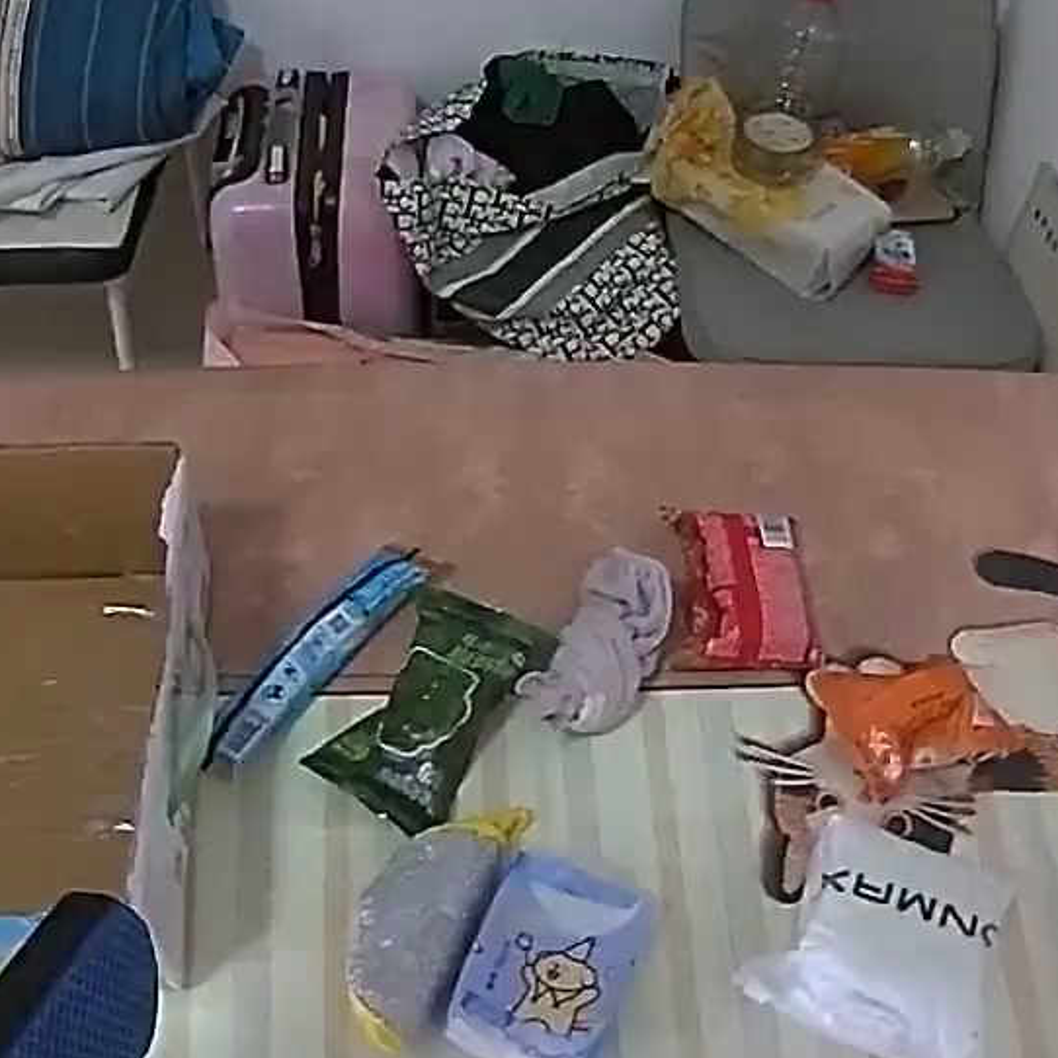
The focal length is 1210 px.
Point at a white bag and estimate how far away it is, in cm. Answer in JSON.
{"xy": [902, 953], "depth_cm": 50.8}
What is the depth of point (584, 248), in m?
1.270
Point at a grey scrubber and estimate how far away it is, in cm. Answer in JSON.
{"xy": [424, 914], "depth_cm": 51.6}
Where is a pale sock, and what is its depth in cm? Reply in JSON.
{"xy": [610, 651], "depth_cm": 60.4}
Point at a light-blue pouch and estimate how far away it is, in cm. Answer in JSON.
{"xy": [551, 973], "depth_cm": 51.1}
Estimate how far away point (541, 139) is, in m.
1.315
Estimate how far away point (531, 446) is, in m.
0.718
